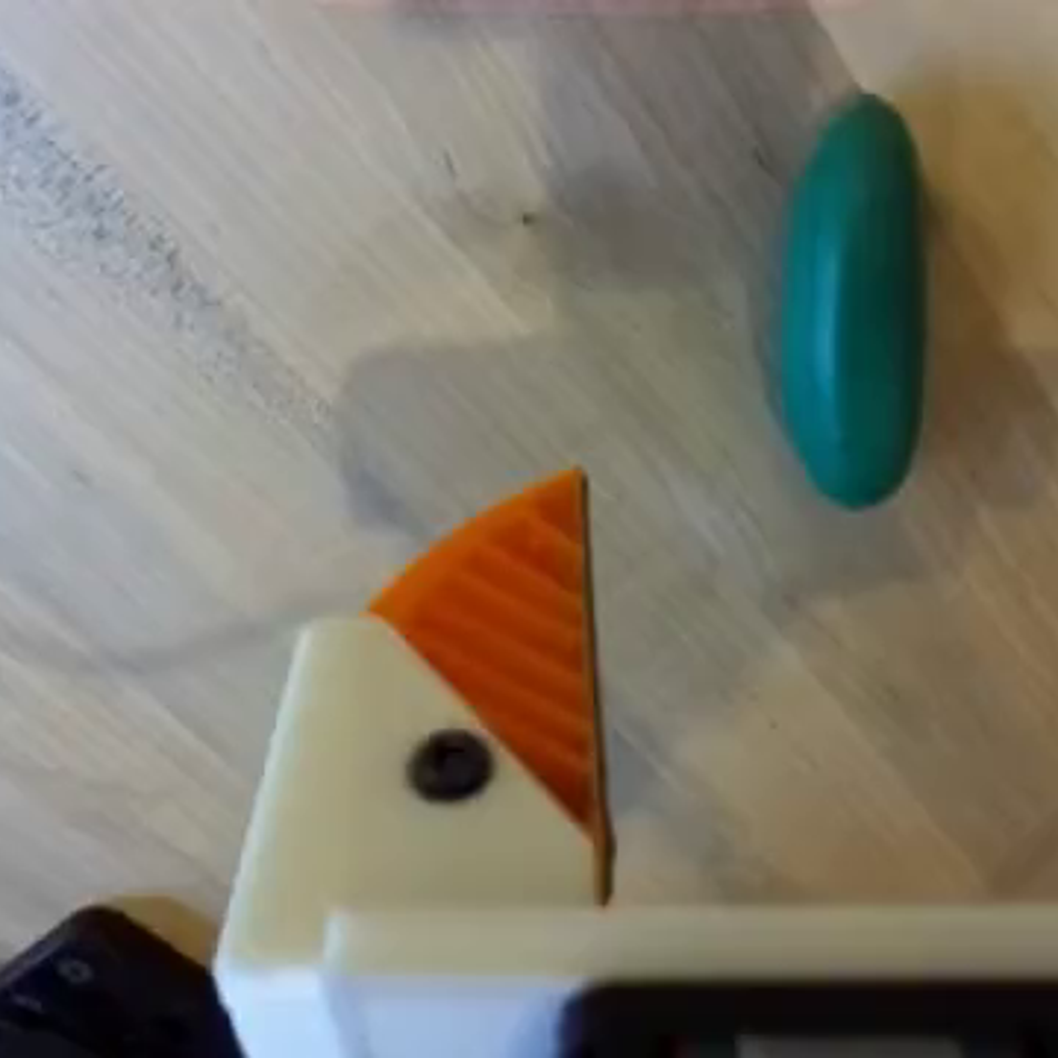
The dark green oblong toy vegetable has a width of 1.2 inches.
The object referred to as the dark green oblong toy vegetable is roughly 3.6 inches long.
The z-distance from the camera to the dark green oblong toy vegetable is 9.0 inches.
